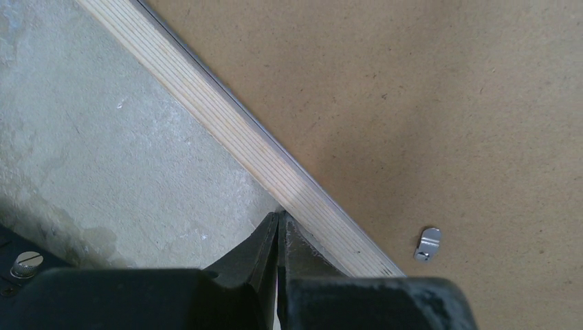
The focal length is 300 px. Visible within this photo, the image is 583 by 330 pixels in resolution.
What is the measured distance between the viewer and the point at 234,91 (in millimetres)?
133

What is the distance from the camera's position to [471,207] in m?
0.142

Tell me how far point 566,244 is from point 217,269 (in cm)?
16.8

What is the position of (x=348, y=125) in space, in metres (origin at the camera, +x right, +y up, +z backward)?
(0.024, 0.019, -0.135)

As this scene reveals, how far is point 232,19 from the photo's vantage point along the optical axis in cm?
12.4

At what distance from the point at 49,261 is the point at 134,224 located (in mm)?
47

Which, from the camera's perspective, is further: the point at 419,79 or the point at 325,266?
the point at 419,79

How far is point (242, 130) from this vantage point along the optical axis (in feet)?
0.419

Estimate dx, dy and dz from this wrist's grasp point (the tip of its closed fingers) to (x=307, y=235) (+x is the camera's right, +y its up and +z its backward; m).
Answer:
(0.013, -0.008, 0.006)

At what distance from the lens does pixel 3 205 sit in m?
0.154

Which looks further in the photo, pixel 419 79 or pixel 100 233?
pixel 100 233

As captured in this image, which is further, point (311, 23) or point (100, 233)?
point (100, 233)

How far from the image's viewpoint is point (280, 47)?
0.127m

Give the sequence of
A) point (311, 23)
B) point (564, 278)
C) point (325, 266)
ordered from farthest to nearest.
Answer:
point (564, 278) > point (311, 23) > point (325, 266)

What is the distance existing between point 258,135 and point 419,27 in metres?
0.081

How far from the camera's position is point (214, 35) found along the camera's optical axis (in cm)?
12.6

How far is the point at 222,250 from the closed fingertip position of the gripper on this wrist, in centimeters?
3.8

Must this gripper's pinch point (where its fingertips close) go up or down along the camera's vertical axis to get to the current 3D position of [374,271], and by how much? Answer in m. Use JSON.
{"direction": "down", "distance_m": 0.026}

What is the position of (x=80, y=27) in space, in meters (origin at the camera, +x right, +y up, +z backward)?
(-0.096, 0.062, -0.130)

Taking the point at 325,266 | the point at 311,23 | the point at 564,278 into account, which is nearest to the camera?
the point at 325,266

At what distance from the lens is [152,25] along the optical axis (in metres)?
0.121

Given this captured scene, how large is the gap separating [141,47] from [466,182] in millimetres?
156

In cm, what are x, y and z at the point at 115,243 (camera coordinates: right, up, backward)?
(-9.7, -4.1, -15.8)

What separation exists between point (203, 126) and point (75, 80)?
68 mm

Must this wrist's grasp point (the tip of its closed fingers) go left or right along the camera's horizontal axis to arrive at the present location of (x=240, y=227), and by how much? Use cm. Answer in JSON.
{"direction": "left", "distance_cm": 2.1}

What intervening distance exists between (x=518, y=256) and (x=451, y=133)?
0.250 ft

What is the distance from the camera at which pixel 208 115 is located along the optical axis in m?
0.125
